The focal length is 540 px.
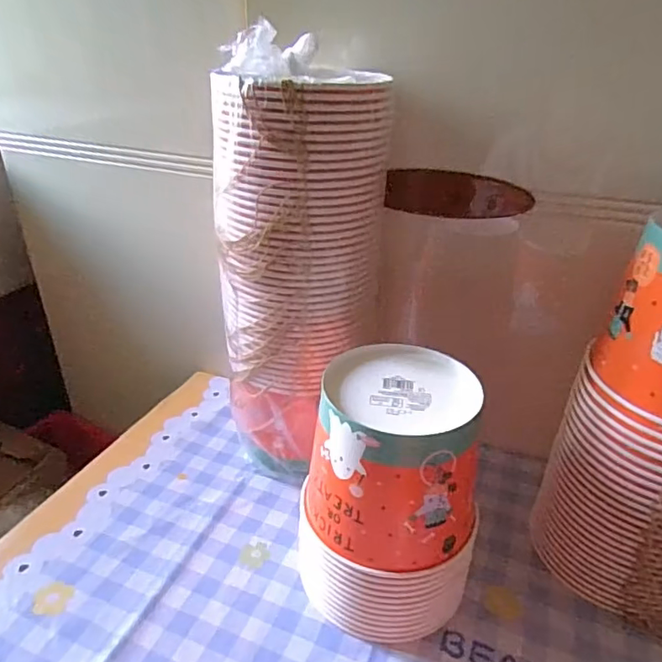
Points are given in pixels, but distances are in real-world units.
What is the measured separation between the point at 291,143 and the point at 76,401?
91.0 cm

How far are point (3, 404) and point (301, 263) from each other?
0.825 meters

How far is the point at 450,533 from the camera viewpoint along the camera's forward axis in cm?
44.2

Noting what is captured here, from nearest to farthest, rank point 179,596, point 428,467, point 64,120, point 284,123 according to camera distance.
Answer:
point 428,467 → point 284,123 → point 179,596 → point 64,120

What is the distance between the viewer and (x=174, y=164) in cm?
119.7

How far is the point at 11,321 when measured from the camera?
3.364 feet

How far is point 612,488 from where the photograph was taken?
481 millimetres

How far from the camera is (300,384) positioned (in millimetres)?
575

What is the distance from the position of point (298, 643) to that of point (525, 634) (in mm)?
207

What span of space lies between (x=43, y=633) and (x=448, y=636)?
364mm

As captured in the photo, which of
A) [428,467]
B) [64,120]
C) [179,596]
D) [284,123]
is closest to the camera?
[428,467]

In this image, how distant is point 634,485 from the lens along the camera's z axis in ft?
1.503

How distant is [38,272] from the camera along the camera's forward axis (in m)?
1.025

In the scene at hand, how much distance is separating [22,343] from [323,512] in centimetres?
85.3

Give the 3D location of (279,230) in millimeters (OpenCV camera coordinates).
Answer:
(-48, -93, 498)

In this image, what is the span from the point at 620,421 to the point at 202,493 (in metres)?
0.451

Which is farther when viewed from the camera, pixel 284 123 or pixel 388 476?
pixel 284 123

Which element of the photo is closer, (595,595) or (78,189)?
(595,595)

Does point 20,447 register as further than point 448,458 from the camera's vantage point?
Yes

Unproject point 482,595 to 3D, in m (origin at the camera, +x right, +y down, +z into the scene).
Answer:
(0.148, 0.257, 0.522)

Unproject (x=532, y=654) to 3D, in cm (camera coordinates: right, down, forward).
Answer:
(17.8, 28.7, 47.5)

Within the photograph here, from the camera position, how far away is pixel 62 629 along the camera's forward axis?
484 mm

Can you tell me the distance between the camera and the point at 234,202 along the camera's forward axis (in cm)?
51.1
